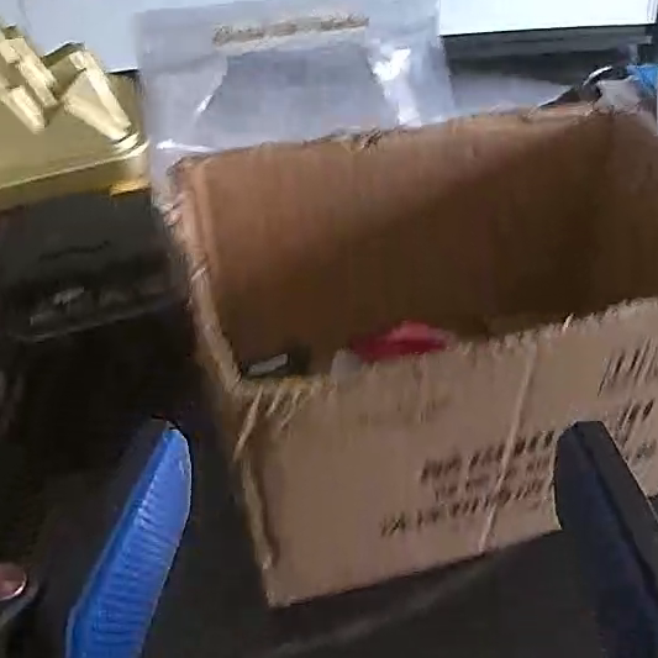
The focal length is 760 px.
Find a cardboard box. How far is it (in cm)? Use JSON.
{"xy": [624, 280], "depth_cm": 41.3}
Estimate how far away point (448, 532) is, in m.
0.314
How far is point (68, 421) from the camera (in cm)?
40.2
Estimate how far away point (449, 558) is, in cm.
33.1
